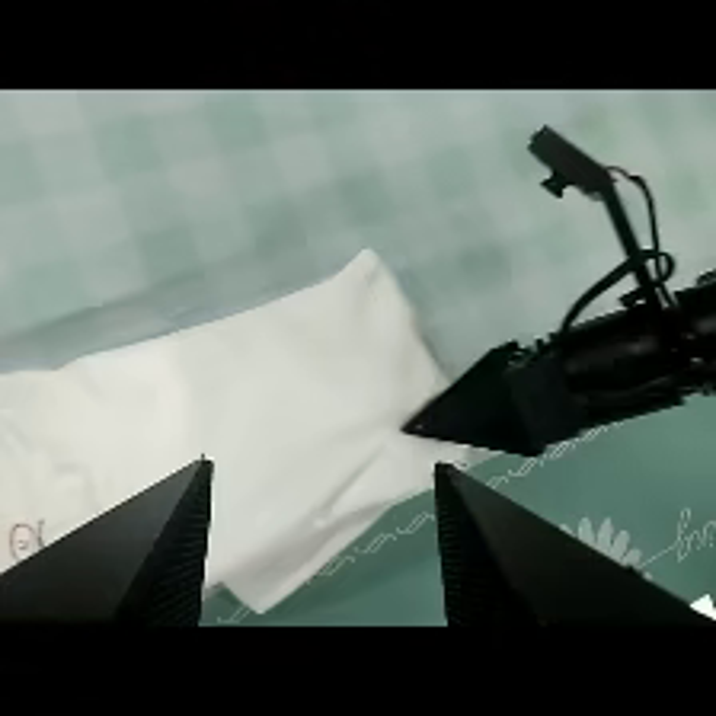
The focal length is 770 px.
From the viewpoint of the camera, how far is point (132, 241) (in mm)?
500

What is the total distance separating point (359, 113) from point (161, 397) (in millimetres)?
259

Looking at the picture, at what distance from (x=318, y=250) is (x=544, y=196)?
20.8 centimetres

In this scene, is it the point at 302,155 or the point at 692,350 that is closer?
the point at 692,350

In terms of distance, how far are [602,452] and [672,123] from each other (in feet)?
1.023

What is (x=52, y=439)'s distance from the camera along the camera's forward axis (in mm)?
466

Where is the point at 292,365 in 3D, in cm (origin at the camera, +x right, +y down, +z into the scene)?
(-2.8, -0.3, 52.9)

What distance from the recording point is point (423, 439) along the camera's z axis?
1.834ft

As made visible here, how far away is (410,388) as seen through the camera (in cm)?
56.0

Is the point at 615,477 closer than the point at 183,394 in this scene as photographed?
No

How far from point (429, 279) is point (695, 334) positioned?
0.225 m

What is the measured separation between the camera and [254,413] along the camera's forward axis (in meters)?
0.515

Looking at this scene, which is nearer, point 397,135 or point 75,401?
point 75,401

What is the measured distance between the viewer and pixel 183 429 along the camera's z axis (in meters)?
0.496

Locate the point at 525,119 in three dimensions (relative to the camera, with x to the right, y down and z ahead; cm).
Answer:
(15.8, -20.6, 63.0)

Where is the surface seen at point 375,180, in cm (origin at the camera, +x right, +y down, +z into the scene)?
(3.1, -14.1, 57.1)

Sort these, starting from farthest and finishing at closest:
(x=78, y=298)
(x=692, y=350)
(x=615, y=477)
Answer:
(x=615, y=477) → (x=78, y=298) → (x=692, y=350)

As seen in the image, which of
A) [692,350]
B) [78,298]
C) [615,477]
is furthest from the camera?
[615,477]

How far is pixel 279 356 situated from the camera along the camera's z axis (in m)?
0.527

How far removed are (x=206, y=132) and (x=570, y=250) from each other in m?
0.307

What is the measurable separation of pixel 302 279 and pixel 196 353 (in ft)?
0.303

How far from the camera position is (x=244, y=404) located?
51.3 centimetres

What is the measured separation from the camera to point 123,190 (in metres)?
0.502
